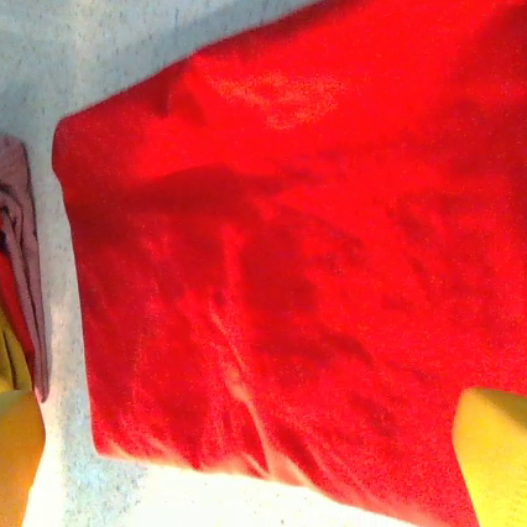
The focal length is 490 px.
the red cloth seen at [325, 235] camera depth = 19cm
TCP lateral offset to the red cloth seen at [325, 235] = 3cm right
